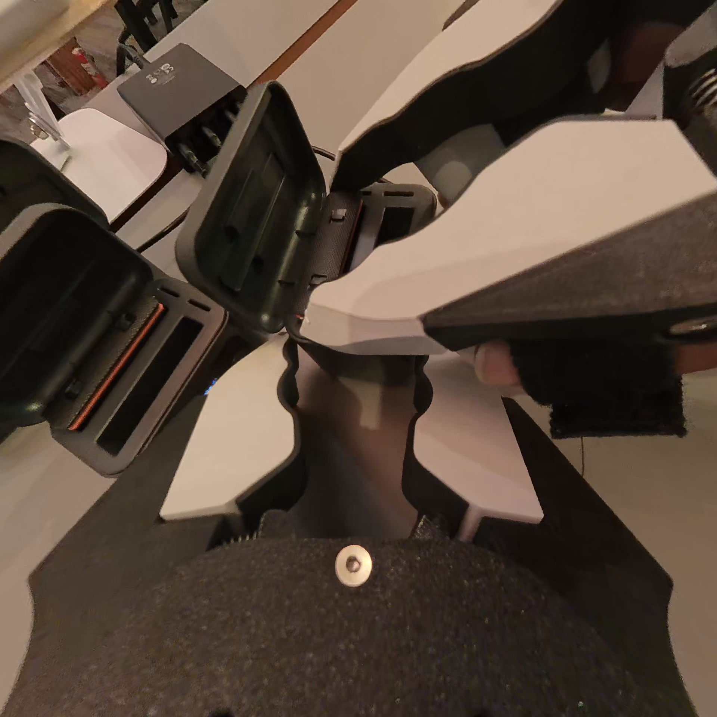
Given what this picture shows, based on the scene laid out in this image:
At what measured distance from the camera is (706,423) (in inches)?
4.71

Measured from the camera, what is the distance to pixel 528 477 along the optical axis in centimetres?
6.8

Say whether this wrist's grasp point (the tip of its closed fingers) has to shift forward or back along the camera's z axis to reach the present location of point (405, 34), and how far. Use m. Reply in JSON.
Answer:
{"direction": "forward", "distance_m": 0.097}

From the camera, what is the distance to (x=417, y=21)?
0.801 ft

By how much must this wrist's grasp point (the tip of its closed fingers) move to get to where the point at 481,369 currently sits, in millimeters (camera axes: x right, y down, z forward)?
(28, 12, -77)

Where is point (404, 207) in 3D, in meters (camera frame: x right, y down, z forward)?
(0.018, -0.060, 0.119)

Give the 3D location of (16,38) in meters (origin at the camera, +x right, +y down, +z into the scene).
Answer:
(-0.149, -0.139, 0.131)

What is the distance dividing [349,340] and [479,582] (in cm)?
5.5

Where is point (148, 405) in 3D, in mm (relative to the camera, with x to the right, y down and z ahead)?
(-85, 19, 122)

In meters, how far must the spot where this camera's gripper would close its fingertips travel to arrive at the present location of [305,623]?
0.11

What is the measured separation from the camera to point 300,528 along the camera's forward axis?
133 mm

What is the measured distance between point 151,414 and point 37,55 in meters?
0.18

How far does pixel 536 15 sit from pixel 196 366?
0.13 metres

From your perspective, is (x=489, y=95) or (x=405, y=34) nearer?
(x=489, y=95)

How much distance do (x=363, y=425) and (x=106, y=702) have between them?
0.11 meters

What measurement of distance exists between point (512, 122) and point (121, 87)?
1.038 feet

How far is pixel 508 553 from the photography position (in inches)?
2.15

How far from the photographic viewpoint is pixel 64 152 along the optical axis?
256mm

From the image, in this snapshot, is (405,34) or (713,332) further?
(405,34)

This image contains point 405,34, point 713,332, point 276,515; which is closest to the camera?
point 713,332

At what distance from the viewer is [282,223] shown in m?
0.12

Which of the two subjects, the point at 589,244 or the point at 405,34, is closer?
the point at 589,244

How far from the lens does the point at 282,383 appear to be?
0.10m

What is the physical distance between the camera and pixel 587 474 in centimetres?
12.1

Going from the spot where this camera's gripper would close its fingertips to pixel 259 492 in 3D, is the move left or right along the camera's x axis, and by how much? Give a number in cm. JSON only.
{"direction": "left", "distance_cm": 2.0}

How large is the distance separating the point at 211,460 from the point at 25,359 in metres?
0.09

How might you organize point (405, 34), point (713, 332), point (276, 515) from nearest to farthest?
point (713, 332)
point (276, 515)
point (405, 34)
